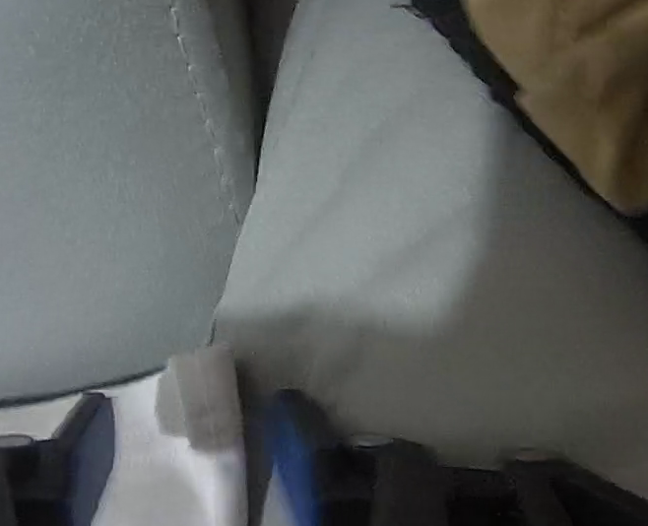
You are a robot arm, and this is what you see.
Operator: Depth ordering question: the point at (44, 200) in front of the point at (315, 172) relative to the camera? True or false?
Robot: false
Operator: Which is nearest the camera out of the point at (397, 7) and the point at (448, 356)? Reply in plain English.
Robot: Comparing the point at (397, 7) with the point at (448, 356), the nearer to the camera is the point at (448, 356).
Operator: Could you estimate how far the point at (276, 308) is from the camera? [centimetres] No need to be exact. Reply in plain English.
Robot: From the viewpoint of this photo, the point at (276, 308) is 14 centimeters away.
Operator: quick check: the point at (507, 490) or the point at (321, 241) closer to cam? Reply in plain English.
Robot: Of the point at (507, 490) and the point at (321, 241), the camera is closer to the point at (507, 490).
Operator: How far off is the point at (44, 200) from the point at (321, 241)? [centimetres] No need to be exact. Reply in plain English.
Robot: The point at (321, 241) and the point at (44, 200) are 8 centimeters apart.
